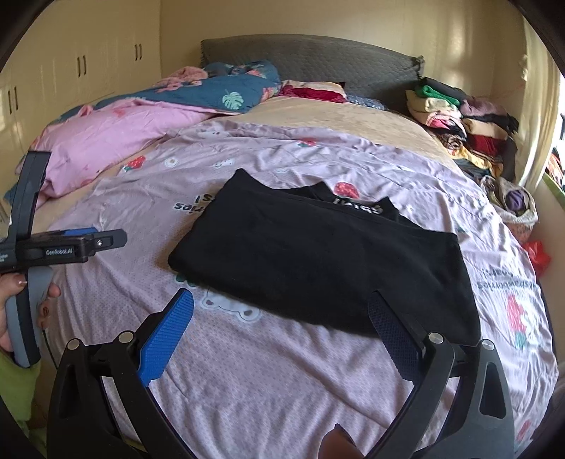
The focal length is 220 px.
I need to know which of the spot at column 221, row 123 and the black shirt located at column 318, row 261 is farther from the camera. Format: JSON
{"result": "spot at column 221, row 123"}
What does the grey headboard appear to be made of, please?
Upholstered fabric
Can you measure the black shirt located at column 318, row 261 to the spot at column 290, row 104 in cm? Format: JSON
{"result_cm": 122.1}
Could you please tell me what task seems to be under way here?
Folding laundry on a bed
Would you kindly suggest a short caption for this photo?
Grippers over a dark garment
